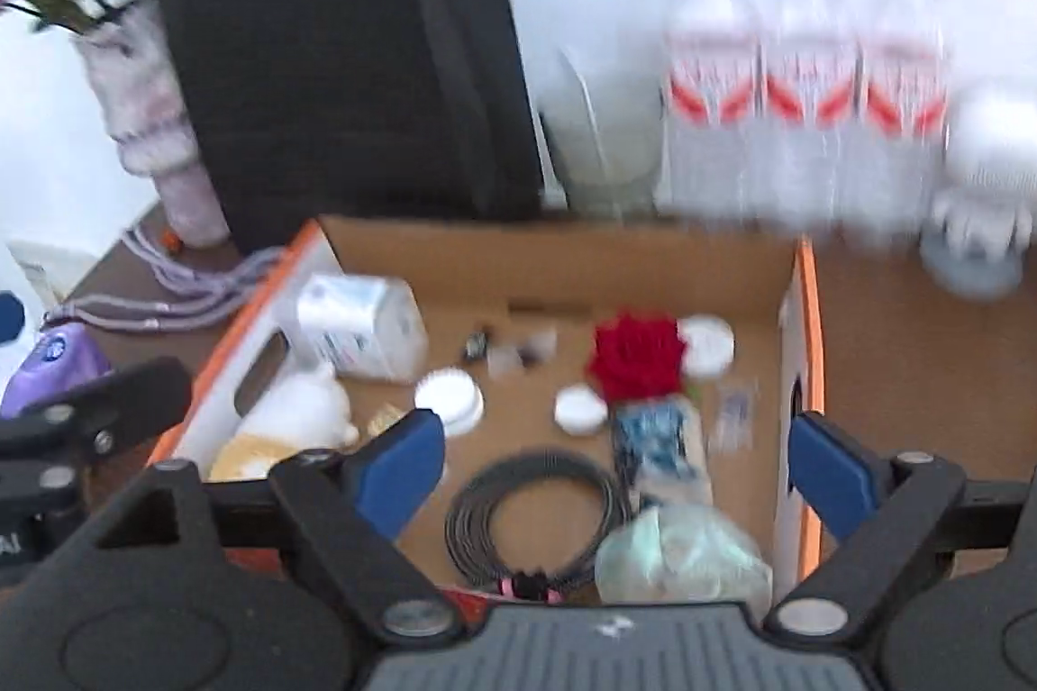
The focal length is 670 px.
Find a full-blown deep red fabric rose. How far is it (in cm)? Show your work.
Position in the image: (639, 354)
Opposite edges: (592, 355), (681, 364)
Span in pixels = sqrt((681 - 592)**2 + (364 - 355)**2) = 89 px
True span ~ 5.1 cm
Distance from the camera = focal length * true span / span in pixels = 670 * 5.1 / 89 = 38.4 cm
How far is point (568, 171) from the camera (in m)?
0.467
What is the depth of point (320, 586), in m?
0.066
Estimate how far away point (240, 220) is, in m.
0.496
